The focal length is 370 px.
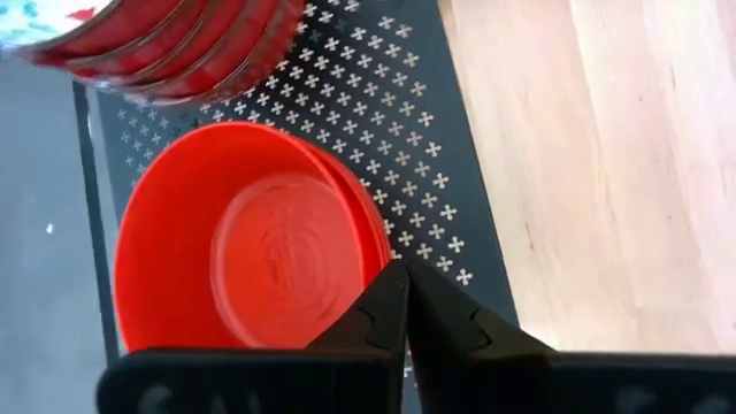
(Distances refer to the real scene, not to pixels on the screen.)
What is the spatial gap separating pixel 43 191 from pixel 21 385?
89.6cm

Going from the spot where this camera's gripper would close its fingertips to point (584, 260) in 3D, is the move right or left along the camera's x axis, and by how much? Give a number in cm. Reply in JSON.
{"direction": "right", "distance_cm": 16.6}

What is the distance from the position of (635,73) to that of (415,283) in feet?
1.061

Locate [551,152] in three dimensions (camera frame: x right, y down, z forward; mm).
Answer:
(153, -50, 315)

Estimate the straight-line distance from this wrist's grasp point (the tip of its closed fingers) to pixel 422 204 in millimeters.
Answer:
88

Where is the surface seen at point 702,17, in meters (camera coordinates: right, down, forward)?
(0.259, -0.151, 0.289)

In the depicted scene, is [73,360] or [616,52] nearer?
[616,52]

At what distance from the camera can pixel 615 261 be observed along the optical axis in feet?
0.981

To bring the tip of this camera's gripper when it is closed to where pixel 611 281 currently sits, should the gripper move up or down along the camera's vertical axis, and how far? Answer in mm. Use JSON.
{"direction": "down", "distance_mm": 38}

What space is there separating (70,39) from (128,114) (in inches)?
5.71

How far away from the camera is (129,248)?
174mm

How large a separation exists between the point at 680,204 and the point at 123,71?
0.369 metres

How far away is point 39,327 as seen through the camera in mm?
1674

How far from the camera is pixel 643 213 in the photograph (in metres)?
0.295

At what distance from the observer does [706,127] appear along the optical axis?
28.5 centimetres

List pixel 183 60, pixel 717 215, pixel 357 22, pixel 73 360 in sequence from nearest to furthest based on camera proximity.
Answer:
pixel 183 60
pixel 357 22
pixel 717 215
pixel 73 360

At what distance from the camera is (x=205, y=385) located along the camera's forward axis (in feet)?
0.115

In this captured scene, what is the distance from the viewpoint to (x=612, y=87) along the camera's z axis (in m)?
0.305

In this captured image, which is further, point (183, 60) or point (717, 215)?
point (717, 215)

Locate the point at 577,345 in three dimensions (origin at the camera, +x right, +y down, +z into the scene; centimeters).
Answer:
(17.0, 11.1, 30.5)

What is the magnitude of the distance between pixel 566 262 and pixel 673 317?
8.6cm

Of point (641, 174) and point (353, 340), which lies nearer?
point (353, 340)

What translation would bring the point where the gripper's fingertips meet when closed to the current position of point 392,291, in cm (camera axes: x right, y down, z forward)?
(-0.5, -0.2, -2.9)

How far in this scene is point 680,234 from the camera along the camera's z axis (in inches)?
11.31

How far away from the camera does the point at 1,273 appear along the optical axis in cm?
174.8

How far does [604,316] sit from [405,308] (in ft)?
0.977

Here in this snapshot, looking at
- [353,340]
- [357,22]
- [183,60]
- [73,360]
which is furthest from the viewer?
[73,360]
